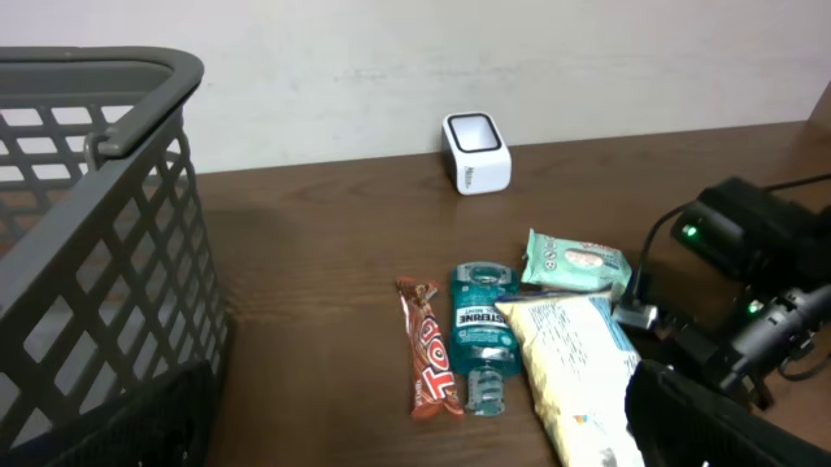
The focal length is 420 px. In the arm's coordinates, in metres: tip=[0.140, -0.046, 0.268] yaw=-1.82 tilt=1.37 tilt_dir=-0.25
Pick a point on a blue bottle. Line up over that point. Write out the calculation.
Blue bottle: pixel (486, 358)
Going straight down, the gripper lands: below the image
Offset right in the image ~ 0.066 m
Offset up in the image ~ 0.185 m
Image right, in the arm's axes = (cos(yaw), sin(yaw)) = (cos(-1.82), sin(-1.82)) = (-0.247, -0.969)
Image up, in the arm's axes = (-sin(yaw), cos(yaw)) = (0.969, -0.247)
Move = offset right * image right + offset up * image up = 0.066 * (-0.247, -0.969) + 0.185 * (0.969, -0.247) = (0.163, -0.110) m
New position = tip + move = (0.140, -0.046) + (0.163, -0.110) = (0.303, -0.156) m
Length of the move = sqrt(0.163**2 + (-0.110)**2) = 0.197 m
Lined up already (within 0.02 m)? 0.197 >= 0.02, so no
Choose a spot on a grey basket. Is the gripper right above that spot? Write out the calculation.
Grey basket: pixel (113, 313)
Going straight down, the gripper lands: below the image
Offset right in the image ~ -0.159 m
Offset up in the image ~ 0.092 m
Image right, in the arm's axes = (cos(yaw), sin(yaw)) = (cos(-1.82), sin(-1.82)) = (-0.247, -0.969)
Image up, in the arm's axes = (-sin(yaw), cos(yaw)) = (0.969, -0.247)
Move = offset right * image right + offset up * image up = -0.159 * (-0.247, -0.969) + 0.092 * (0.969, -0.247) = (0.128, 0.131) m
New position = tip + move = (0.140, -0.046) + (0.128, 0.131) = (0.268, 0.085) m
Length of the move = sqrt(0.128**2 + 0.131**2) = 0.183 m
Lined up (within 0.02 m)? 0.183 >= 0.02, so no
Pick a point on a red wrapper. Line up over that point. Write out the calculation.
Red wrapper: pixel (434, 383)
Going straight down, the gripper lands: below the image
Offset right in the image ~ 0.018 m
Offset up in the image ~ 0.163 m
Image right, in the arm's axes = (cos(yaw), sin(yaw)) = (cos(-1.82), sin(-1.82)) = (-0.247, -0.969)
Image up, in the arm's axes = (-sin(yaw), cos(yaw)) = (0.969, -0.247)
Move = offset right * image right + offset up * image up = 0.018 * (-0.247, -0.969) + 0.163 * (0.969, -0.247) = (0.154, -0.058) m
New position = tip + move = (0.140, -0.046) + (0.154, -0.058) = (0.294, -0.104) m
Length of the move = sqrt(0.154**2 + (-0.058)**2) = 0.165 m
Lined up already (within 0.02 m)? 0.165 >= 0.02, so no
